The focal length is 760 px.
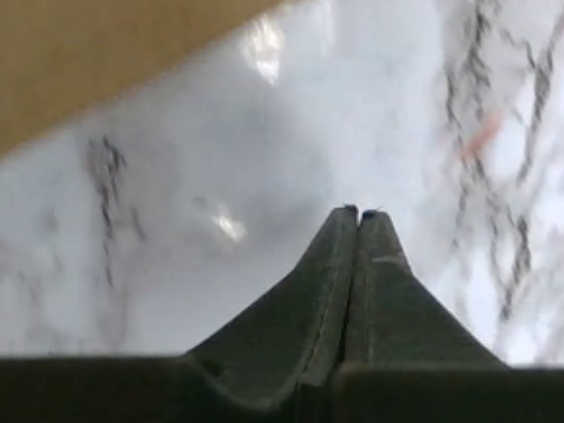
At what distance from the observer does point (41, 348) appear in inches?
6.48

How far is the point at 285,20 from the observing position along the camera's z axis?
0.145 meters

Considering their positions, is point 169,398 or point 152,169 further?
point 152,169

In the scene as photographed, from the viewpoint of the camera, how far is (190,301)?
6.66 inches

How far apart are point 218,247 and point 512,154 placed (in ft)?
0.234

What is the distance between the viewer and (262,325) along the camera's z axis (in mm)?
92

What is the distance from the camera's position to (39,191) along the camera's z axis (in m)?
0.149

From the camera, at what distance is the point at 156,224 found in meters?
0.158

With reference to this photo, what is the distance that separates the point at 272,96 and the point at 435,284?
6.7cm

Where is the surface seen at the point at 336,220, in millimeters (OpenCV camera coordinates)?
(10, 1, 137)

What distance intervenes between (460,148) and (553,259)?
0.048 m

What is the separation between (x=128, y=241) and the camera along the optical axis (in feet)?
0.519

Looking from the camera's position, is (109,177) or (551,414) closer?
(551,414)

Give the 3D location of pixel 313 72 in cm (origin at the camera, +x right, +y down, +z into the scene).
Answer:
(0.6, -2.8, 15.2)

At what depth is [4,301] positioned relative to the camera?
15.7 centimetres

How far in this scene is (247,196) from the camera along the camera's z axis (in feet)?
0.527

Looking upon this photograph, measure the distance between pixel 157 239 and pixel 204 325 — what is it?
2.4cm

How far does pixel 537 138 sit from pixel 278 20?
0.072m

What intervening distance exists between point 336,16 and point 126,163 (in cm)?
4.9

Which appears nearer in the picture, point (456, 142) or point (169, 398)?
point (169, 398)

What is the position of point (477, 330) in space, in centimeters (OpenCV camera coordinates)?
(5.1, 3.1, 19.8)
